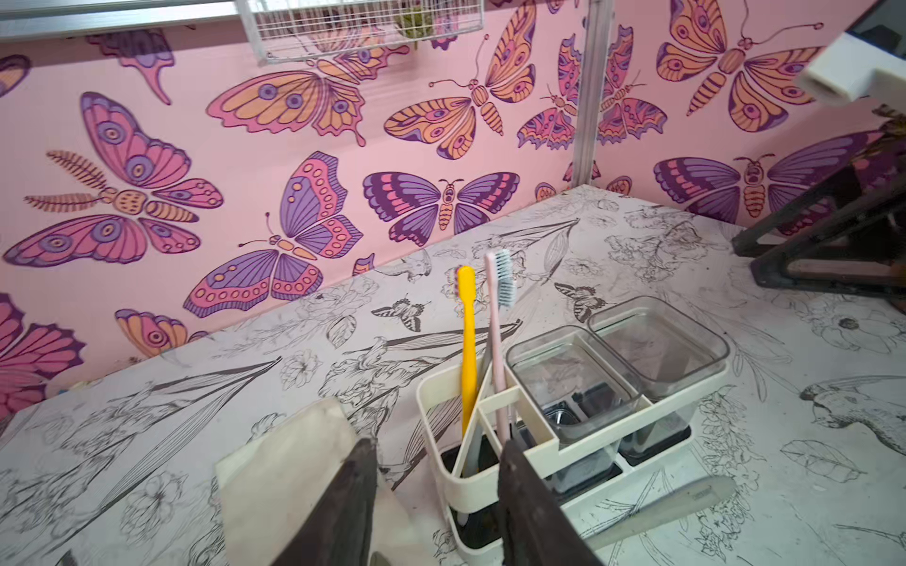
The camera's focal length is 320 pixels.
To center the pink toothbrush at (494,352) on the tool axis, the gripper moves 4.2 centimetres to the right and 6.7 centimetres down.
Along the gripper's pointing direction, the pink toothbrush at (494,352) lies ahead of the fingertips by 12.7 centimetres.
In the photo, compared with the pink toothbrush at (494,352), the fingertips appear lower.
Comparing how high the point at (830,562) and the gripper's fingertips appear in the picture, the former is lower.
